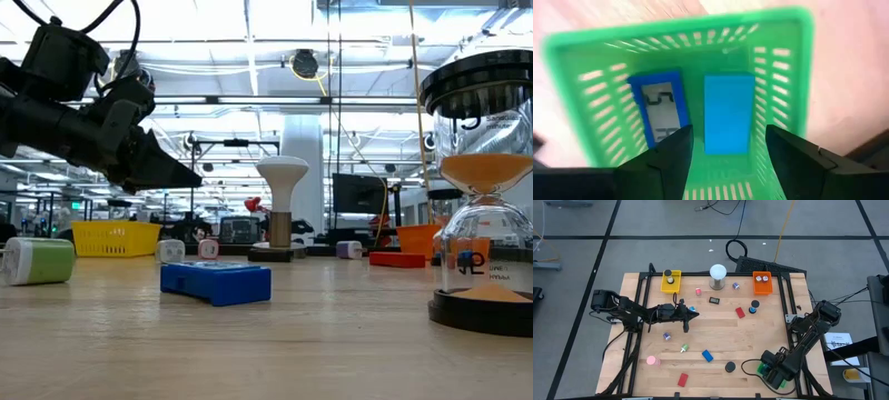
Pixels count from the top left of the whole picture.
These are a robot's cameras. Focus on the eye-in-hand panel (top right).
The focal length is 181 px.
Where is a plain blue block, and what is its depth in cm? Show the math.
Position in the image: (727, 113)
Edges: (704, 114), (751, 114)
Apparent span = 751 - 704 = 47 px
Physical span ≈ 3.4 cm
Distance from the camera = focal length · physical span / apparent span = 181 · 3.4 / 47 = 13.1 cm
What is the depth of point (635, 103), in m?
0.140
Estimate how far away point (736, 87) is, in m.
0.121
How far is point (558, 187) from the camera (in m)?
0.036
